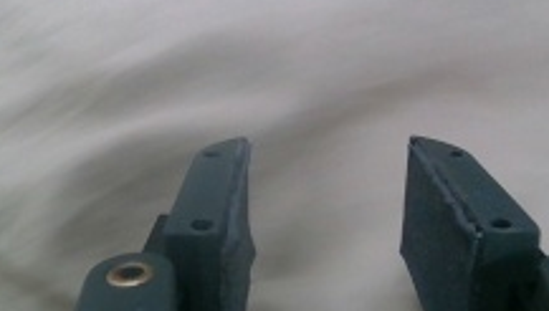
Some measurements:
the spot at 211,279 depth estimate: 7.5 centimetres.
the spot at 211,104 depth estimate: 18.1 centimetres.
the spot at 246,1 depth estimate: 21.2 centimetres.
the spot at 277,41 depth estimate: 20.1 centimetres.
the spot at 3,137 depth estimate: 16.2 centimetres.
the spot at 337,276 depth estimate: 14.9 centimetres.
